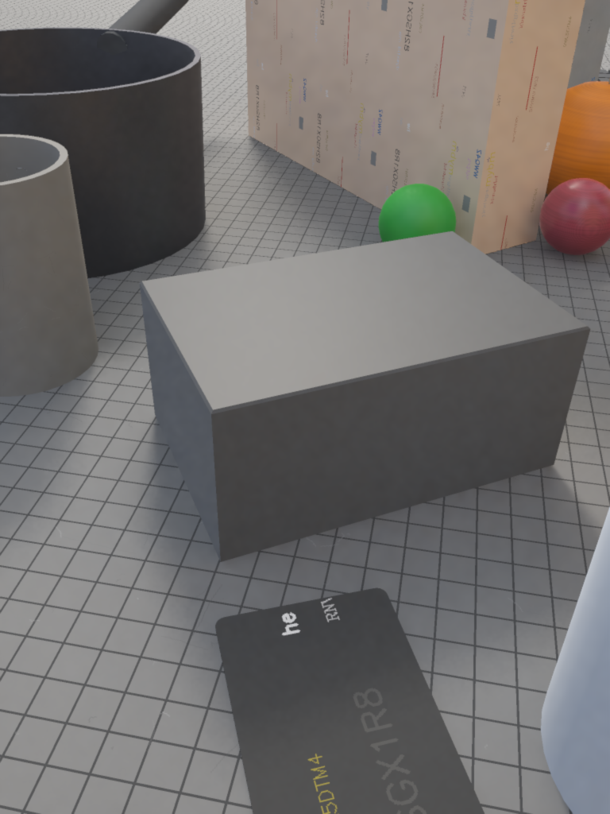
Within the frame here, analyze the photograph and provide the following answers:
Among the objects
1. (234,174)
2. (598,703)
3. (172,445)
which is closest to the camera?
(598,703)

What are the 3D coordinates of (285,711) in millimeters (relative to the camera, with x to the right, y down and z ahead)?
(-5, 81, 207)

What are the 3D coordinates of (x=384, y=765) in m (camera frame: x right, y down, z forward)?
(0.020, 0.091, 0.195)

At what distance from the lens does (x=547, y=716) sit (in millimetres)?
199

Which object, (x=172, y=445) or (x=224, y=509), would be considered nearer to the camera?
(x=224, y=509)

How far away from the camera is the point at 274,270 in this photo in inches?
11.34

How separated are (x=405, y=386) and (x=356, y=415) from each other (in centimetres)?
1.8

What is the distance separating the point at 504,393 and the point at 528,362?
13mm

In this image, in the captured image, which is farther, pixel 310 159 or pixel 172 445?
pixel 310 159

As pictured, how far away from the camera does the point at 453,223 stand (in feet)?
1.372

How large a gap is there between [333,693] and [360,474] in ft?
0.232

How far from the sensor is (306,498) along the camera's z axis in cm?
24.9

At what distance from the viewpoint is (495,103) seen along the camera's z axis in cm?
39.4

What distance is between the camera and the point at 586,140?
1.515 feet

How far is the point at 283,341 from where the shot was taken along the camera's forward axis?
0.246m

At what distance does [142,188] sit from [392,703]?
296mm

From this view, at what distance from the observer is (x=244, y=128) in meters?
0.645
